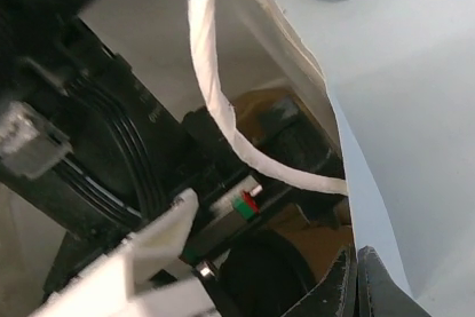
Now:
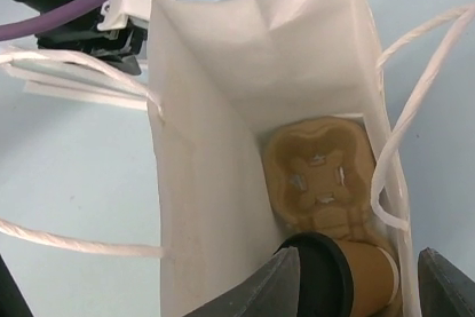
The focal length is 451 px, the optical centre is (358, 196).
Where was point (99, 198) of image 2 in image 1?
hidden
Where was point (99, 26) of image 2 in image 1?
moved
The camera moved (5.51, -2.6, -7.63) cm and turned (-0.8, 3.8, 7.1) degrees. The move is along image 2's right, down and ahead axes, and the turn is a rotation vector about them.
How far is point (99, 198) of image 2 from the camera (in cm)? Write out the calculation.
Match in image 1: hidden, so can't triangulate
Depth by eye: about 49.2 cm
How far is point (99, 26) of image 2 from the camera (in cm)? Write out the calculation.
Match in image 1: it moved, so can't triangulate
Depth by eye: about 34.1 cm
